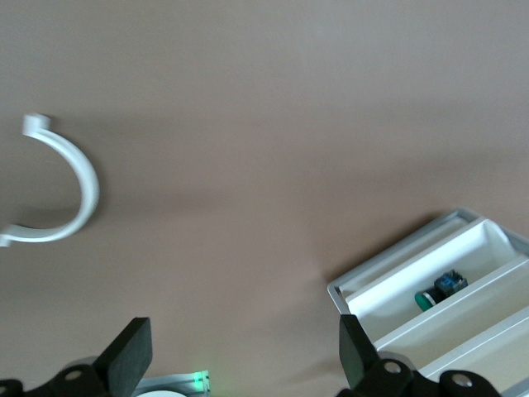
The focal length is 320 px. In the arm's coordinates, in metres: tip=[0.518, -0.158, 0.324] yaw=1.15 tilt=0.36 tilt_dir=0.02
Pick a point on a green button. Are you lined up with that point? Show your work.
Green button: pixel (437, 292)
Spot straight below the gripper: (222, 154)
Error right in the picture ≈ 0.317 m
Error up in the picture ≈ -0.214 m
Picture right, in the arm's axes = (cos(yaw), sin(yaw)) = (cos(1.15), sin(1.15)) = (0.408, 0.913)
Picture up, in the arm's axes = (-sin(yaw), cos(yaw)) = (-0.913, 0.408)
Move = error right × picture right + error up × picture up = 0.317 × (0.408, 0.913) + (-0.214) × (-0.913, 0.408) = (0.325, 0.202) m
Target = tip + move = (0.518, -0.158) + (0.325, 0.202) = (0.843, 0.044) m
Length of the move = √(0.325² + 0.202²) = 0.383 m
Lined up (within 0.02 m)? 0.383 ≥ 0.02, so no
